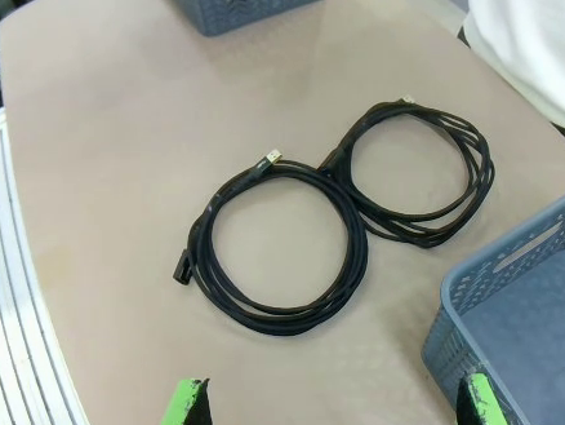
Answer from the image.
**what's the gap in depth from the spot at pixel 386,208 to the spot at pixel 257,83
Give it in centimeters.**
10.5 cm

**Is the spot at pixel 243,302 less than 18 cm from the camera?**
no

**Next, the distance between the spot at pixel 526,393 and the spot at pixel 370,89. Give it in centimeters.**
37.8 cm

